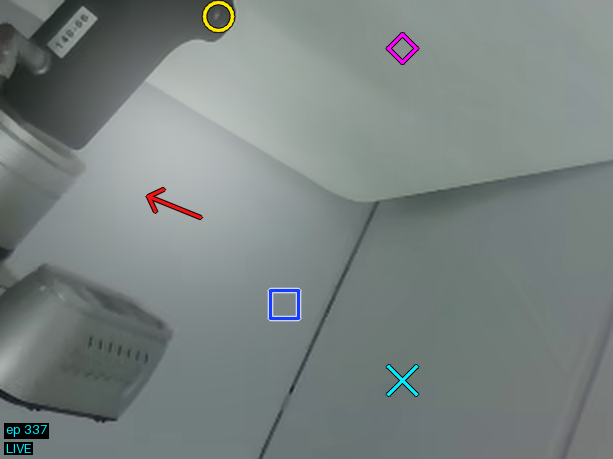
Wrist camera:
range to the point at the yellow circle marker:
468 mm
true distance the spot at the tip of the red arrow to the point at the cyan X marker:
261 mm
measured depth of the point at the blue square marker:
984 mm
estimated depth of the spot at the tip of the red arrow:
949 mm
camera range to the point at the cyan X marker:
813 mm
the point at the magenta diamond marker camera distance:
689 mm
